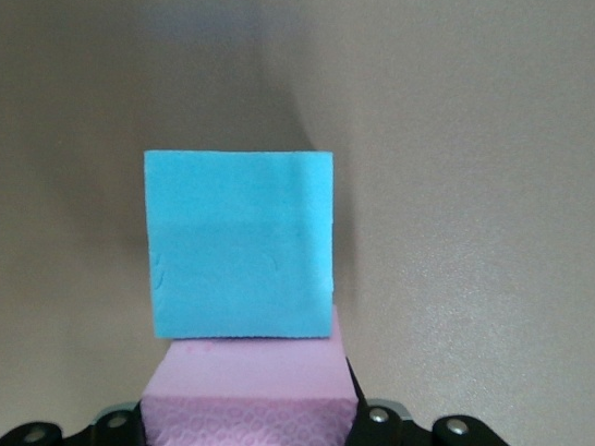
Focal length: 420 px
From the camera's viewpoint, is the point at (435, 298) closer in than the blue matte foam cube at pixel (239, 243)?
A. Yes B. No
B. No
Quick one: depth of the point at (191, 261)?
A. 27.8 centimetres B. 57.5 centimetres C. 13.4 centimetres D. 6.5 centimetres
C. 13.4 centimetres
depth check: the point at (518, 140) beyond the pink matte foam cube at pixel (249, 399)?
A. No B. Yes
B. Yes
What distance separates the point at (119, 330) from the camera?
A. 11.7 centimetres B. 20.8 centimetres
B. 20.8 centimetres
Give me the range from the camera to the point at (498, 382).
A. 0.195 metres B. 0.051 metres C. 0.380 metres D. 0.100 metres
A. 0.195 metres
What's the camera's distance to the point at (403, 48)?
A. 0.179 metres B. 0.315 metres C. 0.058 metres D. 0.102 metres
A. 0.179 metres
